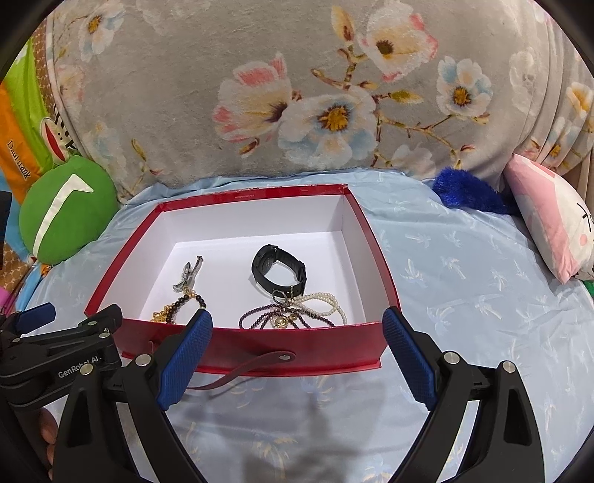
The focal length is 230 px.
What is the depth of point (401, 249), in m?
0.359
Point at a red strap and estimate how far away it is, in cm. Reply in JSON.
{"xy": [279, 356], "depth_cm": 18.4}
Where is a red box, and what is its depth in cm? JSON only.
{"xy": [320, 223], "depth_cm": 38.9}
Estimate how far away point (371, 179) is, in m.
0.479
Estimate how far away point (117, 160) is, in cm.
44.7
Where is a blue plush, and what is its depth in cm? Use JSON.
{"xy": [456, 188], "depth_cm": 40.9}
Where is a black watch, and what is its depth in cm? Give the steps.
Location: (269, 253)
Edges: (253, 258), (304, 287)
Apparent span = √((304 − 253)² + (287 − 258)²) = 59 px
Real span ≈ 7.5 cm
Distance from the camera = focal length × real span / apparent span = 230 × 7.5 / 59 = 29.2 cm
